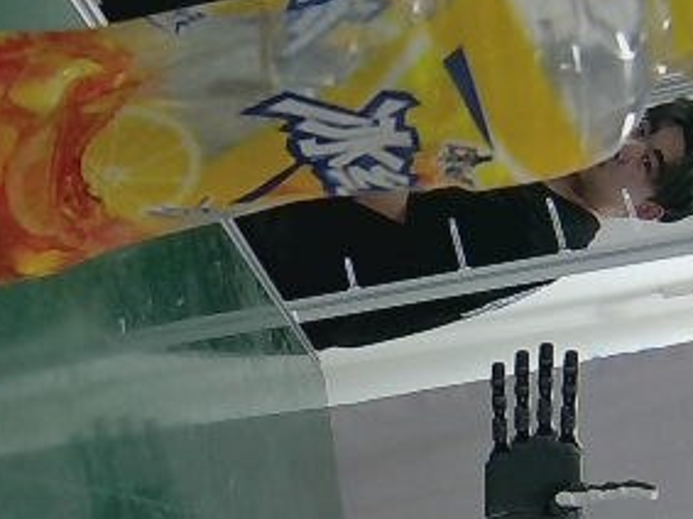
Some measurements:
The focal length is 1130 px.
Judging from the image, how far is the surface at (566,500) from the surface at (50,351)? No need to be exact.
1002 millimetres

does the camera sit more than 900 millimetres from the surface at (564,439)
Yes

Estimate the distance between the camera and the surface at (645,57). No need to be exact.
287 millimetres

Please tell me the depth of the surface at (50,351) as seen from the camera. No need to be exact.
380 millimetres

